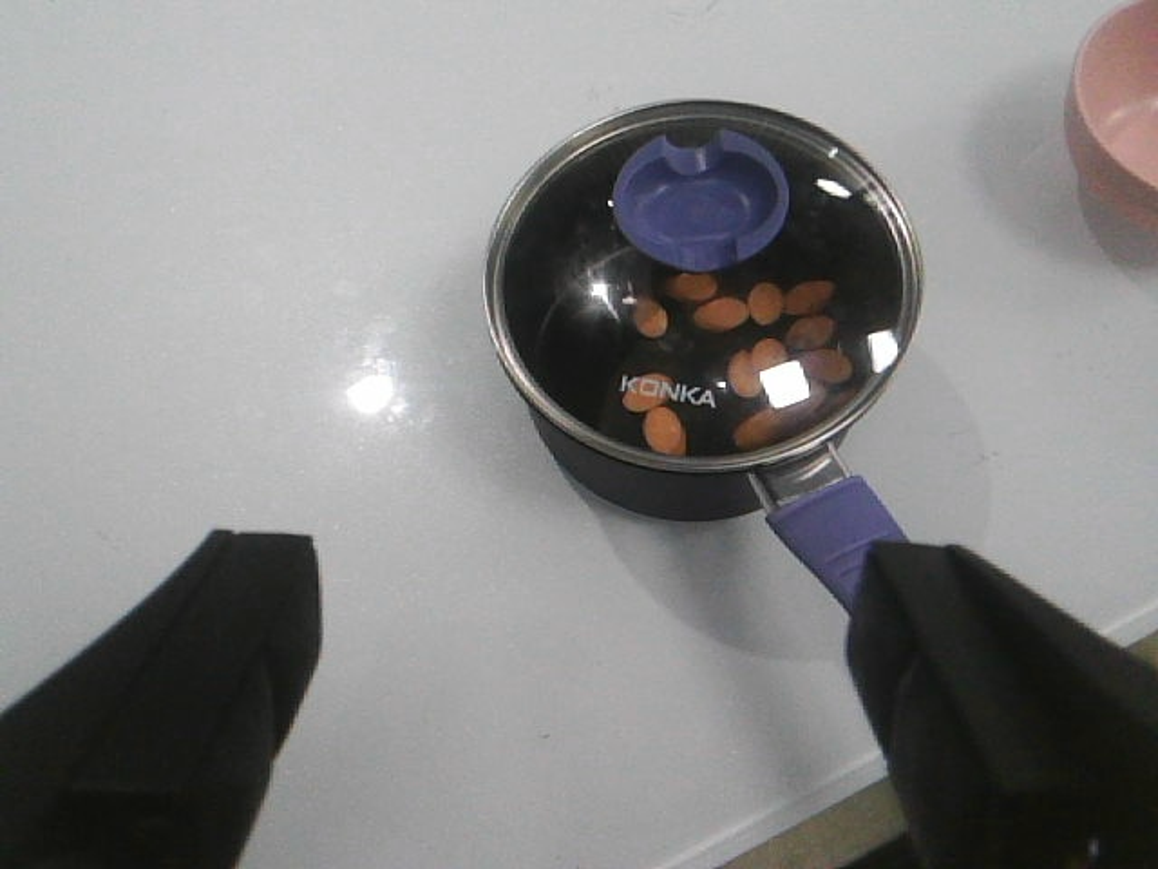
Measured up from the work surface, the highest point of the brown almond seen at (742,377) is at 7.9 cm.
